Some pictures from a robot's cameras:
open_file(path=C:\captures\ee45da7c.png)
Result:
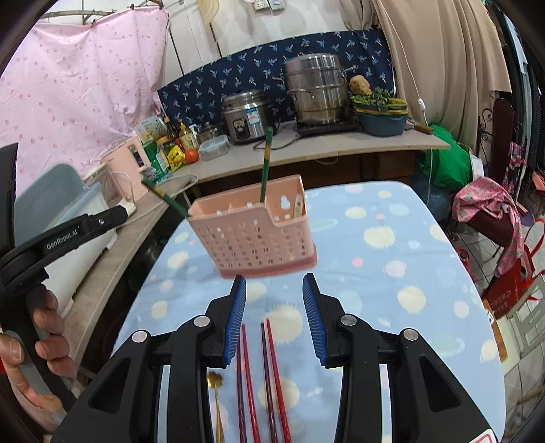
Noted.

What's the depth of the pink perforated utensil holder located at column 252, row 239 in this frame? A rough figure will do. 32 centimetres
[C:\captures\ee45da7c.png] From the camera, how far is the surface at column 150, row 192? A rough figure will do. 76 centimetres
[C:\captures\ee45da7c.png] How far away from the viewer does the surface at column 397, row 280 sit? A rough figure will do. 29 centimetres
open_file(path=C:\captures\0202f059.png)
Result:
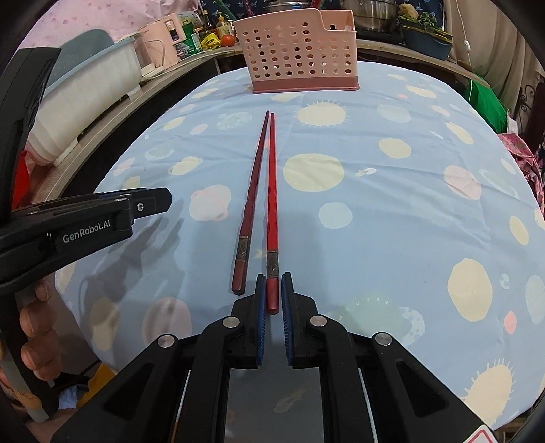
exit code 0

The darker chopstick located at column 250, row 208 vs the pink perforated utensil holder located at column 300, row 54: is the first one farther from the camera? no
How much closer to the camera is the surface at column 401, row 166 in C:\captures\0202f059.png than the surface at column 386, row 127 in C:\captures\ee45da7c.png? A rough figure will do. 51 centimetres
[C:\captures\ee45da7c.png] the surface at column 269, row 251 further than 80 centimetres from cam no
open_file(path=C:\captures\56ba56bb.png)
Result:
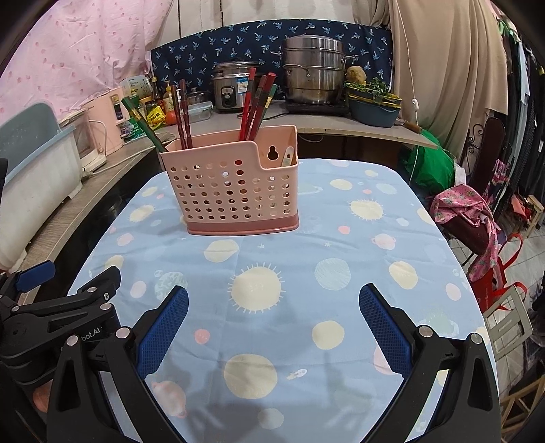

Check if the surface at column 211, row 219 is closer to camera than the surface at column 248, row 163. no
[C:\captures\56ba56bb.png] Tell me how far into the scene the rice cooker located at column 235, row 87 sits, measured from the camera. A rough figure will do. 78 centimetres
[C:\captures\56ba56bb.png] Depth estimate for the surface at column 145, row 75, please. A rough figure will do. 88 centimetres
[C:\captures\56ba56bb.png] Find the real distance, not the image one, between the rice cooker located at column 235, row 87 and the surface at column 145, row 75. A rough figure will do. 73 centimetres
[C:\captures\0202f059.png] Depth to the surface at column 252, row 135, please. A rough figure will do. 23 centimetres
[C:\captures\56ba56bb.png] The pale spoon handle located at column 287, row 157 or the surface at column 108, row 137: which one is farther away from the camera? the surface at column 108, row 137
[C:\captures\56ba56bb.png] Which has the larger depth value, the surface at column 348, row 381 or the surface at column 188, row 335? the surface at column 188, row 335
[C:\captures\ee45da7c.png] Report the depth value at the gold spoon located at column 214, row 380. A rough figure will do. 23 centimetres
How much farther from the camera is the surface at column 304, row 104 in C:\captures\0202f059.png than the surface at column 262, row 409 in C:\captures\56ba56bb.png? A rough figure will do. 11 centimetres
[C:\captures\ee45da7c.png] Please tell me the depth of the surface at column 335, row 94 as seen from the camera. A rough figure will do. 73 centimetres
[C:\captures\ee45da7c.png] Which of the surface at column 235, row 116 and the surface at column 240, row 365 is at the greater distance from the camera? the surface at column 235, row 116
